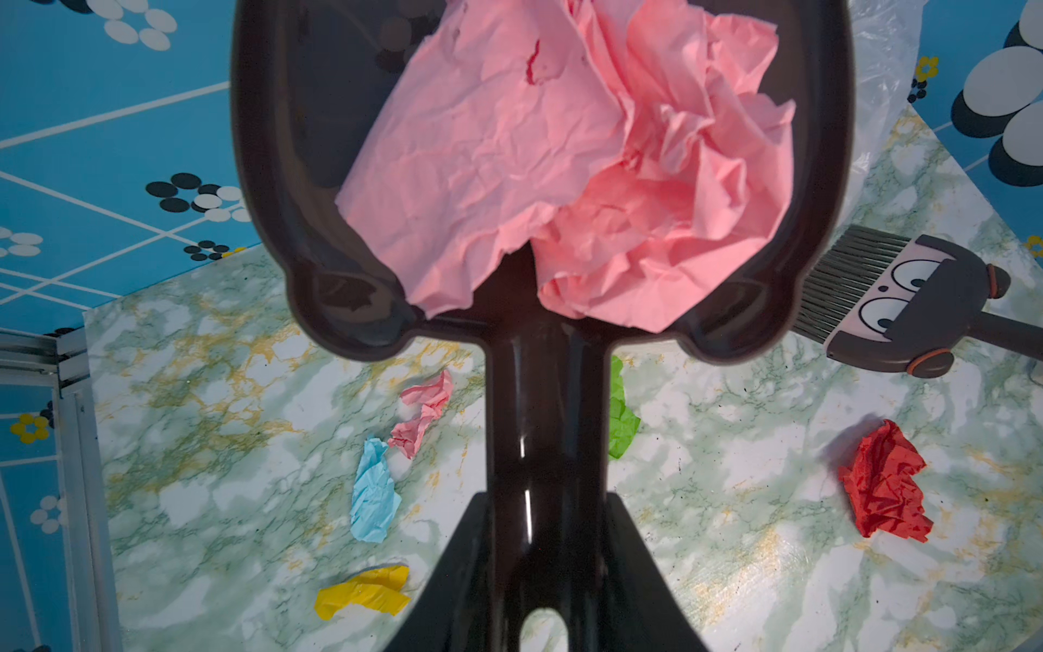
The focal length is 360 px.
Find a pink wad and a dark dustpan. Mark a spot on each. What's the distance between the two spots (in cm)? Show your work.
Pink wad: at (577, 125), depth ≈ 6.9 cm
Dark dustpan: at (541, 343), depth ≈ 8.7 cm
Gap in the image plane ≈ 4.1 cm
Depth gap = 8.7 - 6.9 = 1.8 cm
Total distance = sqrt(gap in the image plane^2 + depth gap^2) = sqrt(4.1^2 + 1.8^2) = 4.5 cm
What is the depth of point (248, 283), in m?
0.430
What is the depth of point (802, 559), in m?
0.376
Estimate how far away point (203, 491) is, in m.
0.373
